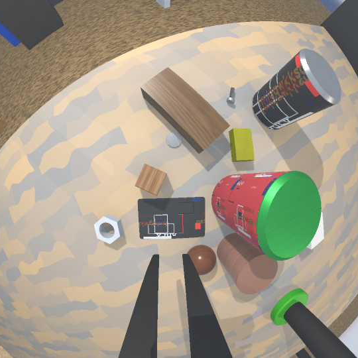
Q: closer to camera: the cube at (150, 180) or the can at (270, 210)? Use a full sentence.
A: Of the can at (270, 210) and the cube at (150, 180), the one nearer the lens is the can.
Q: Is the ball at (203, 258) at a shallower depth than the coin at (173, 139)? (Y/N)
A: Y
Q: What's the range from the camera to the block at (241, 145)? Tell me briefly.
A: The depth of the block at (241, 145) is 20.0 cm.
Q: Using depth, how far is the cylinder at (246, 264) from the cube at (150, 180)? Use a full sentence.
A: The 3D distance between the cylinder at (246, 264) and the cube at (150, 180) comes to 13.3 cm.
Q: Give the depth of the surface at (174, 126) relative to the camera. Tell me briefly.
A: The surface at (174, 126) is at a depth of 20.4 cm.
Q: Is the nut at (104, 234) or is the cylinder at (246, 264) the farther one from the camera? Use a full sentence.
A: Between the nut at (104, 234) and the cylinder at (246, 264), the greater distance from the camera belongs to the nut.
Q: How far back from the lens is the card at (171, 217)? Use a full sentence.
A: Measured from the camera, the card at (171, 217) is 20.9 cm away.
